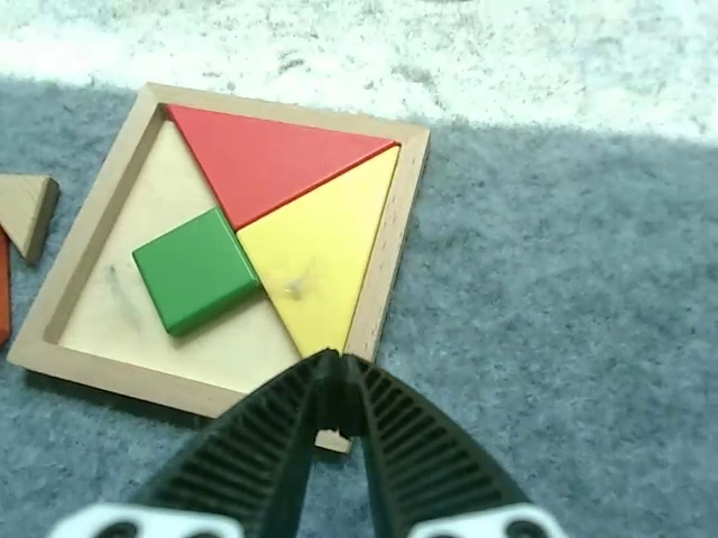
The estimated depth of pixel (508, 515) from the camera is 8 centimeters.
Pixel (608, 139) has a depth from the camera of 19 centimeters.
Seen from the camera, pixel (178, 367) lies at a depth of 17 centimeters.
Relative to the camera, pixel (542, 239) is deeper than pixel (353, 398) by 6 centimeters.
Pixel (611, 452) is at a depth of 15 centimeters.
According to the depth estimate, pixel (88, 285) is 18 centimeters from the camera.
